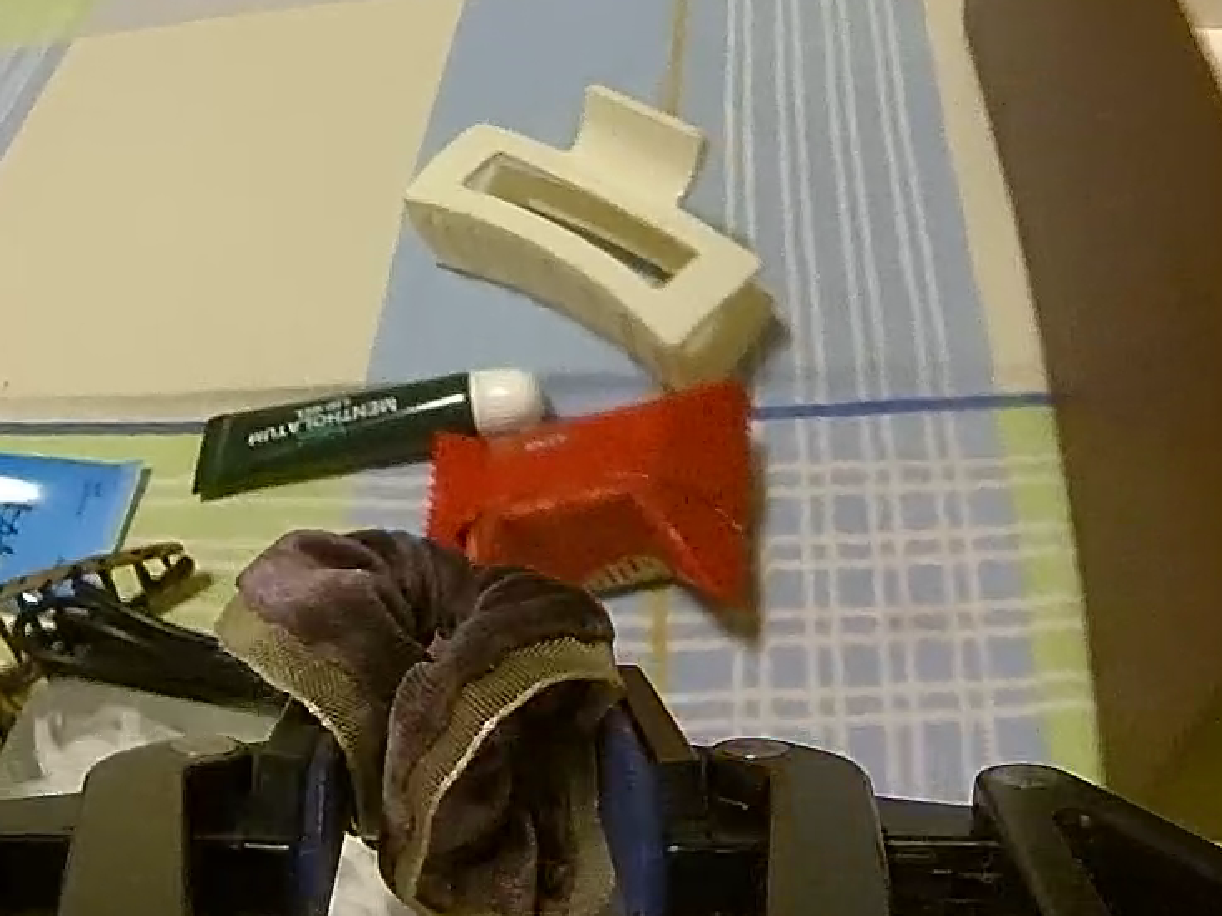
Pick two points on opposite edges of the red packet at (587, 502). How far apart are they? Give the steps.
True span ≈ 6.8 cm
Opposite edges: (428, 498), (761, 507)
Span in the image = √((761 − 428)² + (507 − 498)²) = 333 px
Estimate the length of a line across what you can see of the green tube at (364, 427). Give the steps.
True span ≈ 8.2 cm
Opposite edges: (199, 459), (542, 393)
Span in the image = √((542 − 199)² + (459 − 393)²) = 349 px
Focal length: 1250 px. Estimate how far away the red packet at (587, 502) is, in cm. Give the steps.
Depth = focal length × true span / span in the image = 1250 × 6.8 / 333 = 25.5 cm
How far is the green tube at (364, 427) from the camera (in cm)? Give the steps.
Depth = focal length × true span / span in the image = 1250 × 8.2 / 349 = 29.4 cm
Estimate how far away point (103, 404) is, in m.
0.309
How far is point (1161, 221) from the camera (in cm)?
16.9
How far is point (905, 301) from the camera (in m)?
0.281
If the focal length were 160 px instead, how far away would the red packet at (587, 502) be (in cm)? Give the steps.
Depth = focal length × true span / span in the image = 160 × 6.8 / 333 = 3.3 cm
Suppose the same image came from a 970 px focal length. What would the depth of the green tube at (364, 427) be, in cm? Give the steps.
Depth = focal length × true span / span in the image = 970 × 8.2 / 349 = 22.8 cm
